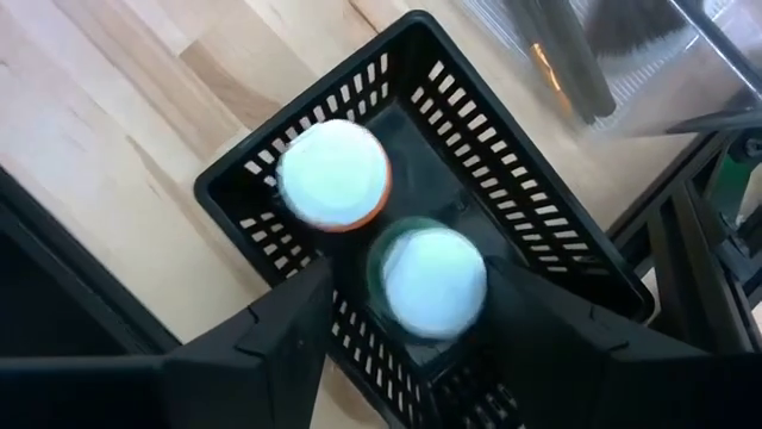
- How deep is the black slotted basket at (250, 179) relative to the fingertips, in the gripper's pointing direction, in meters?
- 0.055 meters
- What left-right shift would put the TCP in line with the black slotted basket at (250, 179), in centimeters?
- 6.2 centimeters left
